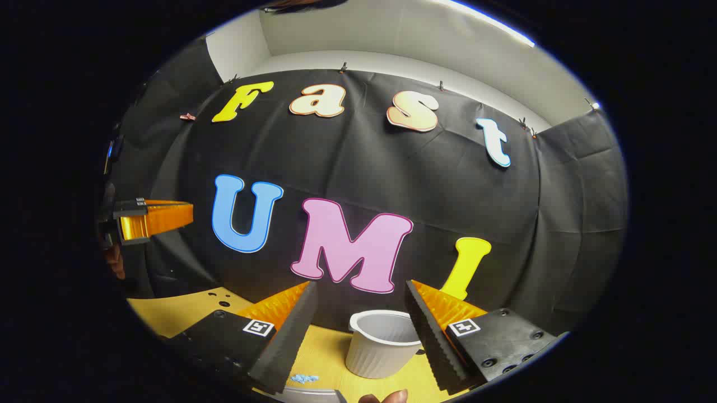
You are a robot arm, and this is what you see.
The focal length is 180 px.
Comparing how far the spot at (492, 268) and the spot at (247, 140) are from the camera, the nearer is the spot at (492, 268).
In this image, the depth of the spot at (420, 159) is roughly 60 centimetres.
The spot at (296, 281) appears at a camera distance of 60 centimetres.
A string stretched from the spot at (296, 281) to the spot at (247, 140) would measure 71 centimetres.
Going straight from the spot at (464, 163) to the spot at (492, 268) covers 50 centimetres.
